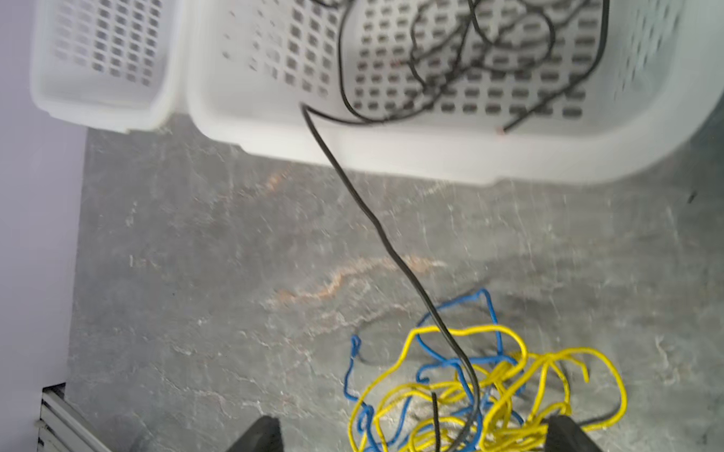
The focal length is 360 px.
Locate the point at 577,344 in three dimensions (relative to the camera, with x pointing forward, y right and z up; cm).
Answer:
(19.3, 12.6, -6.4)

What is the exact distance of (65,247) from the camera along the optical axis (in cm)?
64.4

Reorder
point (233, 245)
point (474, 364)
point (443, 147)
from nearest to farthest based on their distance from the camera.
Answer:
point (443, 147), point (474, 364), point (233, 245)

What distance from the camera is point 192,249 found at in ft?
1.40

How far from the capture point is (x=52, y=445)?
63.1cm

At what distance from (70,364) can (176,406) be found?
28.4 centimetres

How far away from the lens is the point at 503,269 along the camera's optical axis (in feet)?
0.72

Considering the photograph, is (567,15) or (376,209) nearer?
(567,15)

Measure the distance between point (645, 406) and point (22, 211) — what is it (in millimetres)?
778

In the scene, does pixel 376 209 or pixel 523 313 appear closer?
pixel 523 313

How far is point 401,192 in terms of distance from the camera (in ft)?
0.88

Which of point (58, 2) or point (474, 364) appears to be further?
point (58, 2)

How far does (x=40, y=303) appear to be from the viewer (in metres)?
0.63

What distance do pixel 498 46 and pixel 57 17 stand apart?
433 millimetres

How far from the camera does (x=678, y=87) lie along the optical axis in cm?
9.2

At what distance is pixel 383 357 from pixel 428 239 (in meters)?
0.09

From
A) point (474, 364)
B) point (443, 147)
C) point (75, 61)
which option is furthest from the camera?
point (75, 61)

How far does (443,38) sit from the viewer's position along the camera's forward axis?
0.798ft

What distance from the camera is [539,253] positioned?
0.681 ft

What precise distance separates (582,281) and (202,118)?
0.788 ft

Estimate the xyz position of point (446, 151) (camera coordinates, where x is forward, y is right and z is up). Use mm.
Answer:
(135, 33, 27)

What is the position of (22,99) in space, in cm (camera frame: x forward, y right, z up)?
(59.5, -47.9, 16.9)

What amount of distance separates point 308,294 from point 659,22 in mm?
284
